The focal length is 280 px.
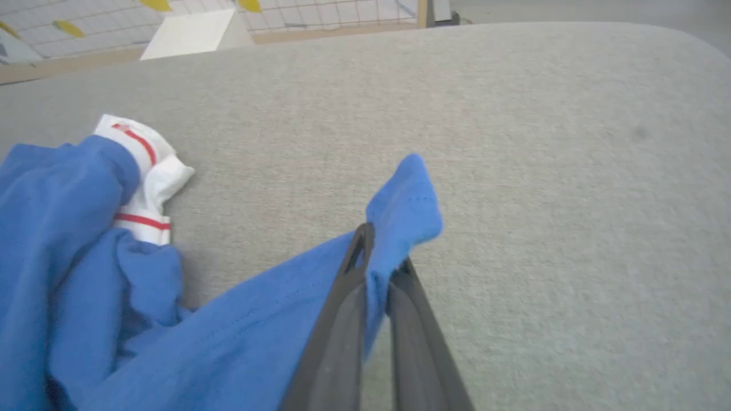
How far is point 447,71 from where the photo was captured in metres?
0.227

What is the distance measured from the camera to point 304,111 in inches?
8.79

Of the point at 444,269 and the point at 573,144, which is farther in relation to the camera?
the point at 573,144

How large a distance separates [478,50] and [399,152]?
0.409ft

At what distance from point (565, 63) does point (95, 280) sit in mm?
342

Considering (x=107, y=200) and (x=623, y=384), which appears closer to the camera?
(x=623, y=384)

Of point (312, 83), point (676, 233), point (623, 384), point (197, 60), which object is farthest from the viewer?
point (197, 60)

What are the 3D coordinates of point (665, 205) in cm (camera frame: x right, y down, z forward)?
(18.1, 0.2, 16.4)

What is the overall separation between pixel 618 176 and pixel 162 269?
0.275 m

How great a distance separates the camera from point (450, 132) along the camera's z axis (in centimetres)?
19.8

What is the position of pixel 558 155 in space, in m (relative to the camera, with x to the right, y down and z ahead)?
(0.125, -0.031, 0.183)

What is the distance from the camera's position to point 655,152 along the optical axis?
0.179 metres

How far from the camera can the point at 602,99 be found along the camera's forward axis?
200 mm

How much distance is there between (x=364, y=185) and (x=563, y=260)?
12.3 cm

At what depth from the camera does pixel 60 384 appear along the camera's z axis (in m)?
0.122

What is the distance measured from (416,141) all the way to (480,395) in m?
0.151

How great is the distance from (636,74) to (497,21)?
0.712m

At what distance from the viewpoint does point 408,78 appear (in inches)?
8.98

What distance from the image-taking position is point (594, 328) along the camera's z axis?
0.141m

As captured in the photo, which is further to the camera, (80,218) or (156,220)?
(156,220)

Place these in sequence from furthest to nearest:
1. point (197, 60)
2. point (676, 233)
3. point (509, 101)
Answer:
point (197, 60)
point (509, 101)
point (676, 233)

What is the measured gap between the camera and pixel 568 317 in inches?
5.69

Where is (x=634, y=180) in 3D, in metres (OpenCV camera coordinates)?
(0.168, -0.015, 0.172)
